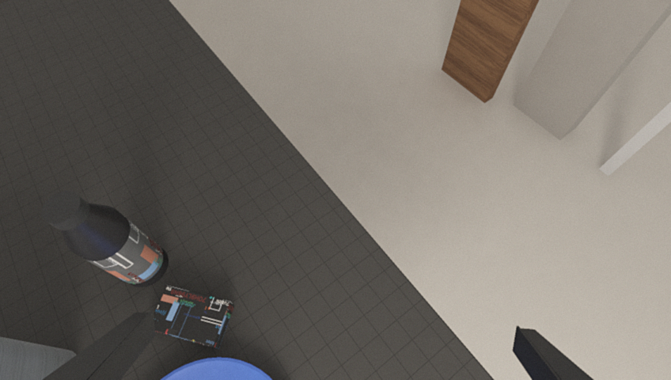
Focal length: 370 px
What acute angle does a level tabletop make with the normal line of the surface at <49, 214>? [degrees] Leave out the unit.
90

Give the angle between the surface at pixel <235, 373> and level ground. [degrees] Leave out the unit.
26

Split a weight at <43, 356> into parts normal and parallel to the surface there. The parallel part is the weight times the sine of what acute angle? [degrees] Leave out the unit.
90

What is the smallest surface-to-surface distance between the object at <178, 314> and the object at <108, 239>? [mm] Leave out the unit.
23

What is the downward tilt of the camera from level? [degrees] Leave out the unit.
60

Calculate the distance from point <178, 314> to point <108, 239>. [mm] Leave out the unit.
107

